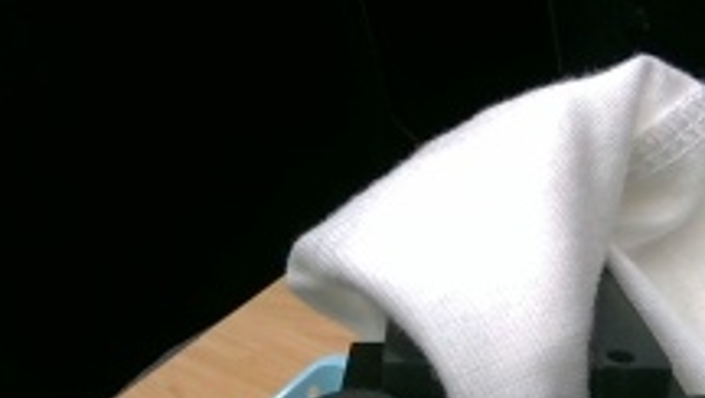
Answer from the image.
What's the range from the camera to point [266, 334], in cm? About 64.3 cm.
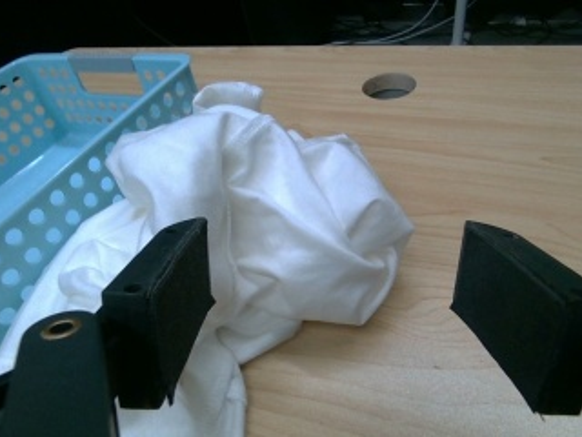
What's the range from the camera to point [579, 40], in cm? About 153.4 cm.
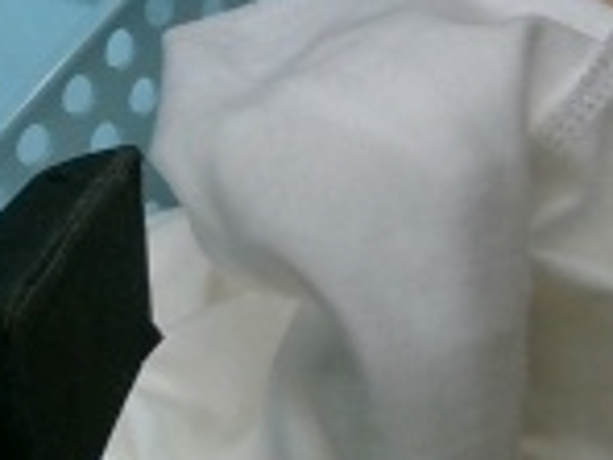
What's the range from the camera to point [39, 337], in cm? About 7.3 cm.
